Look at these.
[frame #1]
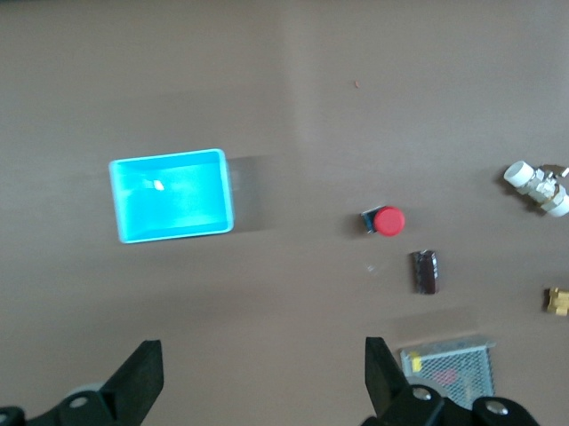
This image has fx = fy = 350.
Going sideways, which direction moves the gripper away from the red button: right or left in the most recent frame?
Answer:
left
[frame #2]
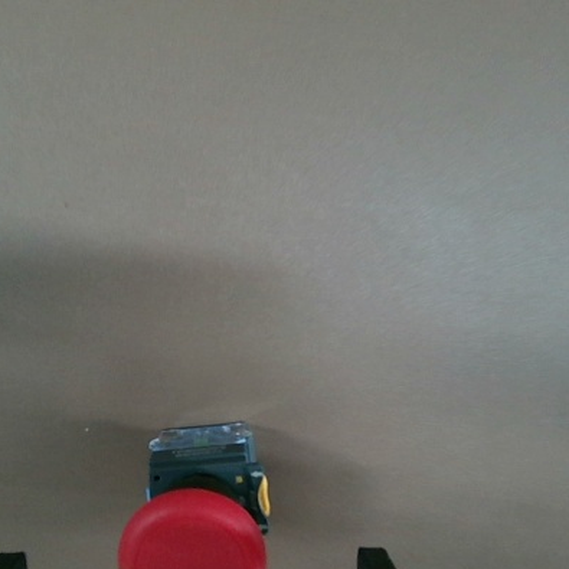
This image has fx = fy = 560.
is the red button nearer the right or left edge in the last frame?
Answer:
left
